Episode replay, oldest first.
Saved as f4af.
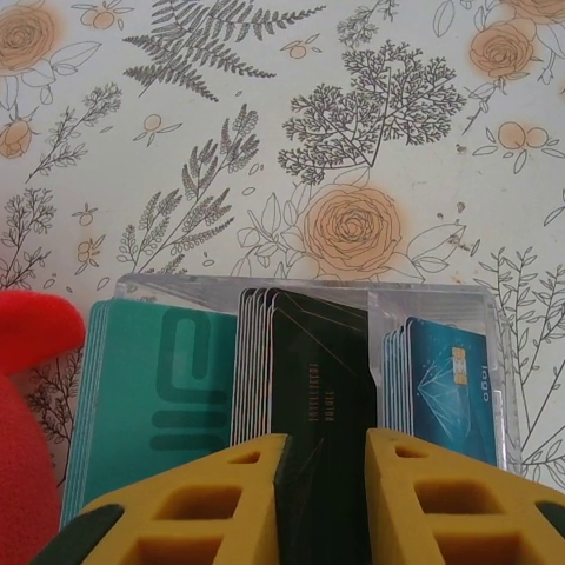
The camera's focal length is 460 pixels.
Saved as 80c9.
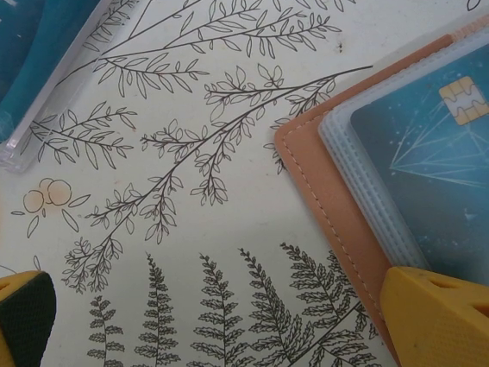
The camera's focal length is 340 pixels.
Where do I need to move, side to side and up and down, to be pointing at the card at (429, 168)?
Right: 5.7 cm, then up: 3.0 cm
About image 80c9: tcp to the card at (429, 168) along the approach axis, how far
1.2 cm
